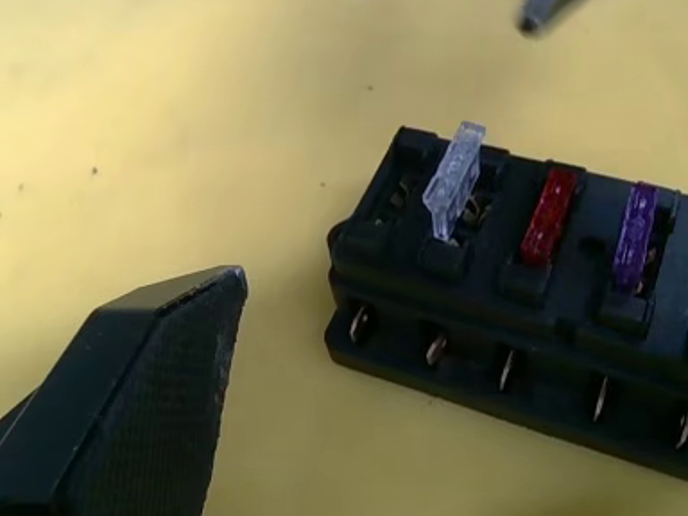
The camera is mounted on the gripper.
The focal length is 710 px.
How far is the spot at pixel (463, 502) from where the picture was taken in m? Tell me briefly.
The spot at pixel (463, 502) is at a depth of 0.130m.
Which lies at the greater depth: the spot at pixel (135, 156) or the spot at pixel (606, 246)? Answer in a sentence.
Comparing how far the spot at pixel (135, 156) and the spot at pixel (606, 246) are from the camera, the farther is the spot at pixel (135, 156).
What is the distance between the camera and the spot at pixel (454, 273) in m? Answer in a sentence.
Seen from the camera, the spot at pixel (454, 273) lies at a depth of 0.128m.
